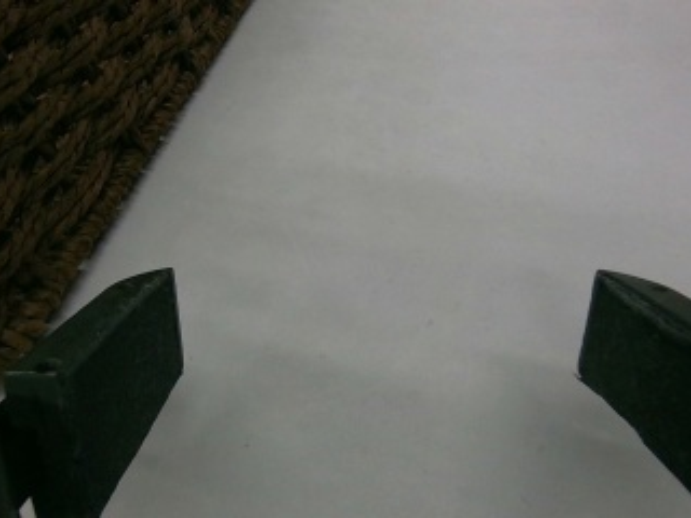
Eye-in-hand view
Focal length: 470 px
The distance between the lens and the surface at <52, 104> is 11.4 centimetres.
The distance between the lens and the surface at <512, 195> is 15.1 centimetres.
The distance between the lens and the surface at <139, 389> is 7.6 centimetres.
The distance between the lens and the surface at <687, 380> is 6.8 centimetres.
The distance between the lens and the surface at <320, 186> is 15.5 centimetres.
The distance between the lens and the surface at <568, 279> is 13.2 centimetres.
